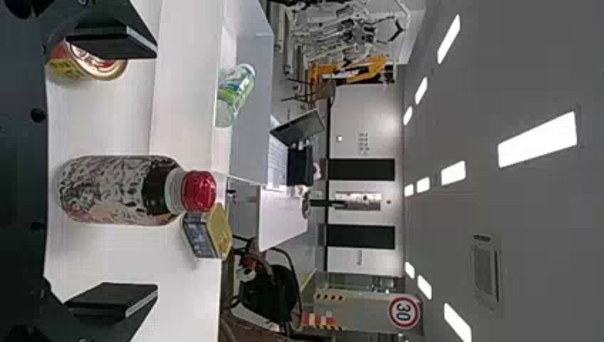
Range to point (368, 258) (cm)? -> approximately 753.9 centimeters
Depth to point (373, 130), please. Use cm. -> approximately 758.2 centimeters
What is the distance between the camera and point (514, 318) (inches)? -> approximately 120.0 inches
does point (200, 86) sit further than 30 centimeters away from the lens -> yes
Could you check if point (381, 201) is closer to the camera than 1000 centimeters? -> yes
